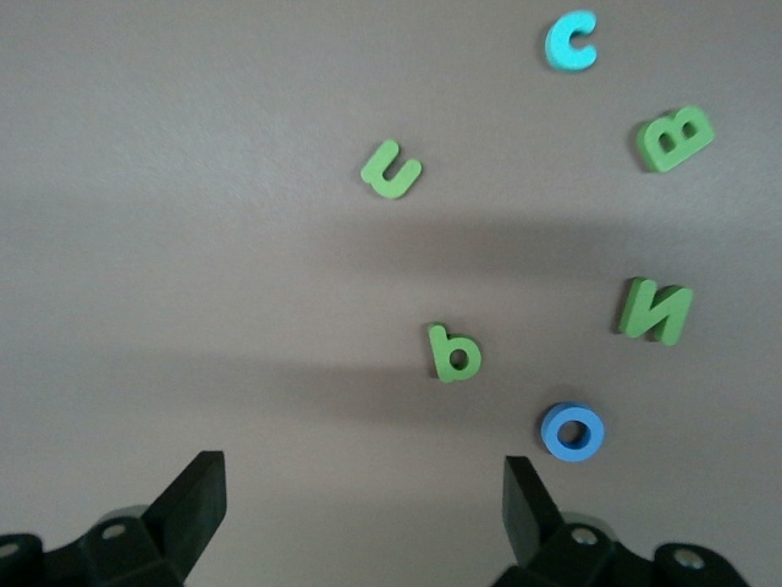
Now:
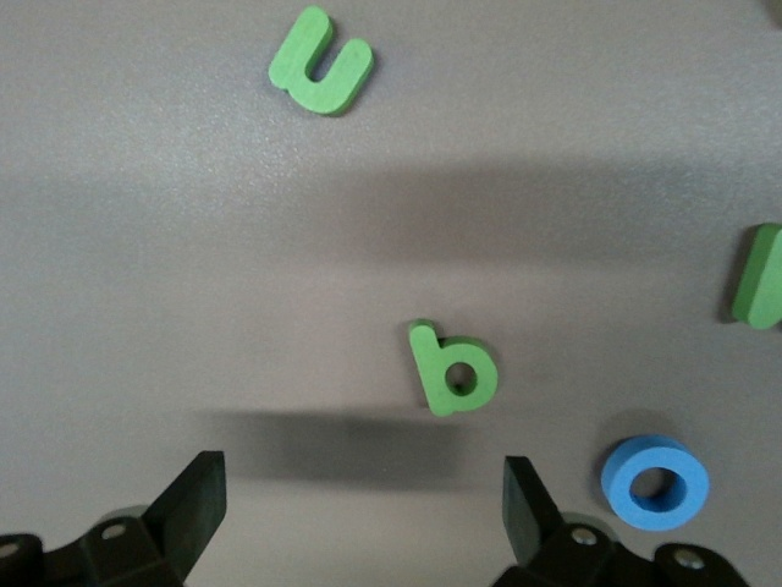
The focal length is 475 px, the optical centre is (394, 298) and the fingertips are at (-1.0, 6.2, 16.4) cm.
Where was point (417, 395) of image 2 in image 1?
[430, 369]
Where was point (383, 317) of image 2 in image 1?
[412, 319]
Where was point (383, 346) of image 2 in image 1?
[410, 337]
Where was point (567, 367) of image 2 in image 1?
[523, 356]
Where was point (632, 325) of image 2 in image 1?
[562, 332]
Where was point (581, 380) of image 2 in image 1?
[530, 365]
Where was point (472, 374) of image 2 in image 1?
[465, 357]
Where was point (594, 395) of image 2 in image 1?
[538, 375]
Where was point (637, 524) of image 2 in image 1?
[561, 457]
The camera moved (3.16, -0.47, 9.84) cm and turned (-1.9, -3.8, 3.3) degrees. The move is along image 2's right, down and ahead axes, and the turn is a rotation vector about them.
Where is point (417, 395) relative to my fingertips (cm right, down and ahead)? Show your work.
In image 1: (430, 369)
Lens distortion: small
Without the rotation = (430, 369) rotated by (1.9, 3.8, -3.3) degrees = (465, 350)
Shift in x = 465 - 417 = 48 px
Pixels from centre = 465 - 394 = 71 px
Depth = (focal length · move right - pixels from centre · move ahead) / shift = (475 · 3.16 - 71 · 9.84) / 48 = (1501 - 698.64) / 48 = 802.36 / 48 = 16.7 cm
Right of the camera = (x - centre x) · depth / focal length = (417 - 394) · 16.7 / 475 = 0.8 cm
Down from the camera = (y - centre y) · depth / focal length = (395 - 298) · 16.7 / 475 = 3.4 cm
From the fingertips = (right, down, depth) - fingertips = (0.8, 3.4, 16.7) - (-1.0, 6.2, 16.4) = (1.8, -2.8, 0.3) cm
Between the fingers? no
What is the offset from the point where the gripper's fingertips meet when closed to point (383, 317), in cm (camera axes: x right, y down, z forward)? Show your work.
In image 1: (412, 319)
Lens distortion: small
Without the rotation = (412, 319) rotated by (1.9, 3.8, -3.3) degrees = (444, 301)
Shift in x = 444 - 383 = 61 px
Pixels from centre = 444 - 394 = 50 px
Depth = (focal length · move right - pixels from centre · move ahead) / shift = (475 · 3.16 - 50 · 9.84) / 61 = (1501 - 492) / 61 = 1009 / 61 = 16.5 cm
Right of the camera = (x - centre x) · depth / focal length = (383 - 394) · 16.5 / 475 = -0.4 cm
Down from the camera = (y - centre y) · depth / focal length = (317 - 298) · 16.5 / 475 = 0.7 cm
From the fingertips = (right, down, depth) - fingertips = (-0.4, 0.7, 16.5) - (-1.0, 6.2, 16.4) = (0.6, -5.5, 0.1) cm
Between the fingers? no
